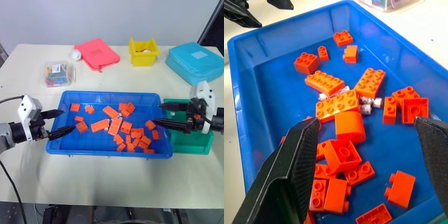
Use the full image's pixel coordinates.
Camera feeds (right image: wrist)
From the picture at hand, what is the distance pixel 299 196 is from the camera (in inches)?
2.54

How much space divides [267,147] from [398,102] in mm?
171

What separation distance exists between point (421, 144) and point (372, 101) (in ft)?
0.514

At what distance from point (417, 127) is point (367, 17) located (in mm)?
251

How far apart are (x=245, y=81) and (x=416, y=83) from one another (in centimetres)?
23.9

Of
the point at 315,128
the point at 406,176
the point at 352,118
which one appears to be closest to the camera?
the point at 315,128

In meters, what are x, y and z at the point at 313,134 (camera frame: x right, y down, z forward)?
(-0.010, 0.011, 0.088)

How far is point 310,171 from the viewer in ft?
0.253

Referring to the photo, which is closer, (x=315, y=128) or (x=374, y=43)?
(x=315, y=128)

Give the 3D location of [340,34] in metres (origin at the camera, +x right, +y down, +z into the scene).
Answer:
(0.009, -0.151, 0.357)

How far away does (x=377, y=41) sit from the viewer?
0.290m

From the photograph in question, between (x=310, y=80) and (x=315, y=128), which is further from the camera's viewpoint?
(x=310, y=80)

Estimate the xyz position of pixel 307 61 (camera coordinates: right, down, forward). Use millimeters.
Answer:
(-46, -82, 301)

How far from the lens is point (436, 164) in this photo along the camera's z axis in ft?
0.254

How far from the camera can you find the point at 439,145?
0.247 ft

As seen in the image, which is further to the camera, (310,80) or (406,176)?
(310,80)

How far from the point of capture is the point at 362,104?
25.1 cm

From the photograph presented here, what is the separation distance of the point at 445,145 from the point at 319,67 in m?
0.274

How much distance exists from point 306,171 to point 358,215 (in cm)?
12.7

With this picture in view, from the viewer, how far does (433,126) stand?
0.080 meters

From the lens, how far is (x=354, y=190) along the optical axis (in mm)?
186

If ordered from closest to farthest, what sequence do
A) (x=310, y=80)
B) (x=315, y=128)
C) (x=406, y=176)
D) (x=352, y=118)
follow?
(x=315, y=128), (x=406, y=176), (x=352, y=118), (x=310, y=80)

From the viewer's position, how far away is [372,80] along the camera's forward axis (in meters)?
0.257
